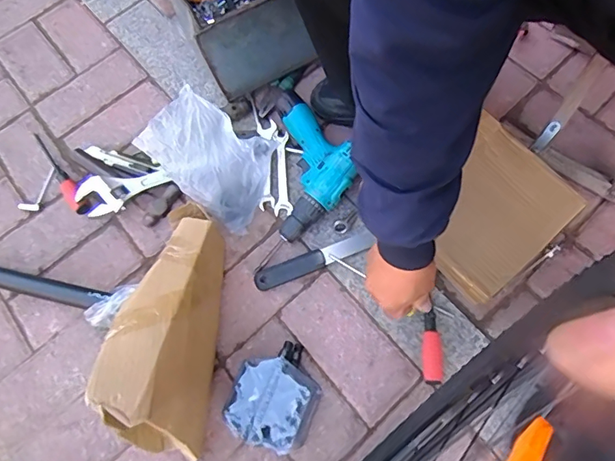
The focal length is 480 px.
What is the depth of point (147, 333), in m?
0.570
